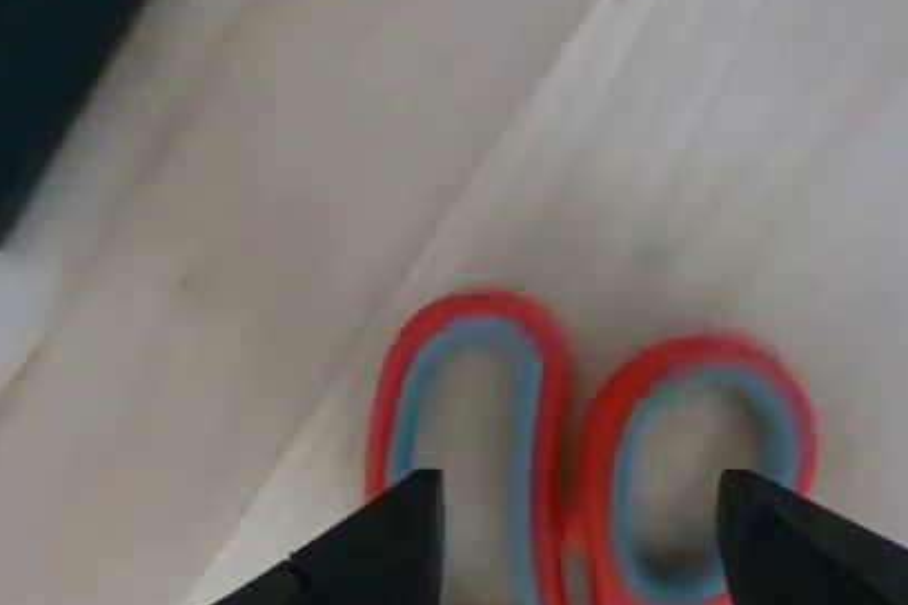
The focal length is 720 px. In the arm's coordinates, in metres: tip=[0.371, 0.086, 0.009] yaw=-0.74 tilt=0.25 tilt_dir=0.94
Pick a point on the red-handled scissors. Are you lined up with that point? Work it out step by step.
Red-handled scissors: pixel (590, 506)
Where the gripper would land: (558, 483)
Offset right in the picture ≈ 0.006 m
Offset up in the picture ≈ -0.004 m
Picture right, in the arm's axes = (cos(yaw), sin(yaw)) = (cos(-0.74), sin(-0.74)) = (0.738, -0.674)
Picture up, in the arm's axes = (-sin(yaw), cos(yaw)) = (0.674, 0.738)
Move = offset right × picture right + offset up × picture up = 0.006 × (0.738, -0.674) + (-0.004) × (0.674, 0.738) = (0.002, -0.007) m
New position = tip + move = (0.371, 0.086) + (0.002, -0.007) = (0.373, 0.079) m
Length of the move = √(0.002² + (-0.007)²) = 0.007 m
Lined up (within 0.02 m)? 0.007 < 0.02, so yes
